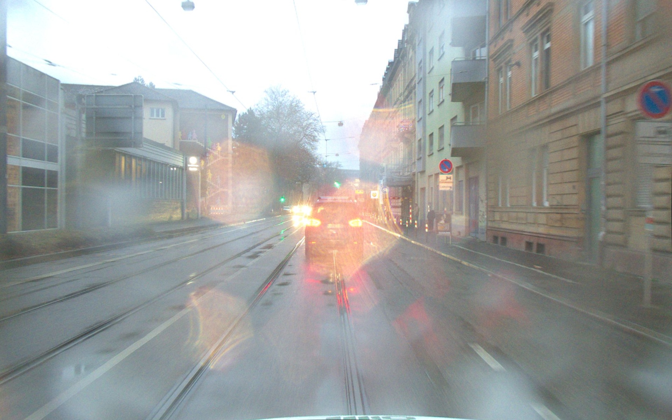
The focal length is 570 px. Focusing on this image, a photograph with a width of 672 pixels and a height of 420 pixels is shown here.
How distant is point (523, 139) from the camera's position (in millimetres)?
20189

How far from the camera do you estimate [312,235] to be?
54.6 feet

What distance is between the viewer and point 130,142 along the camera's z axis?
29.2 meters

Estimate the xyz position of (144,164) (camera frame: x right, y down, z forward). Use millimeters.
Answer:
(-13896, -2839, 39916)

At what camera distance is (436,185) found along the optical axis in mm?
24186

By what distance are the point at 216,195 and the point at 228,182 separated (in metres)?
2.32

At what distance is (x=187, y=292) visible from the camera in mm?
10047

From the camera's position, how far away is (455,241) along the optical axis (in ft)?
78.8

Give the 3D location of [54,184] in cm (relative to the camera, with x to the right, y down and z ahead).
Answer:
(-1393, -103, 2746)

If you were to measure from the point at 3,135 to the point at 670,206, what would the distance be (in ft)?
73.7

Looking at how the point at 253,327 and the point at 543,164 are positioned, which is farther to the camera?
the point at 543,164

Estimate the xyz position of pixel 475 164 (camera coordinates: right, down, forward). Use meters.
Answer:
(6.53, -1.95, 27.65)

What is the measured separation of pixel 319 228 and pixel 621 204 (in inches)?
366

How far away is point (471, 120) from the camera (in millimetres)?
24625

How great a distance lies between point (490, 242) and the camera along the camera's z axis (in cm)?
2375

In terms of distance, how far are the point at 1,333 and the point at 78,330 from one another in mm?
865

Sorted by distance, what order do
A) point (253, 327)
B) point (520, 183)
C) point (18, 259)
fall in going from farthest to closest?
1. point (520, 183)
2. point (18, 259)
3. point (253, 327)

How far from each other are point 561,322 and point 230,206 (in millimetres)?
72757

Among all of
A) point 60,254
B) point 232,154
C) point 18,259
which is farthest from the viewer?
point 232,154

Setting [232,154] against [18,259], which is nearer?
[18,259]

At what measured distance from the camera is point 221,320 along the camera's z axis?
25.5ft

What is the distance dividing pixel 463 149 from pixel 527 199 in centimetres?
483
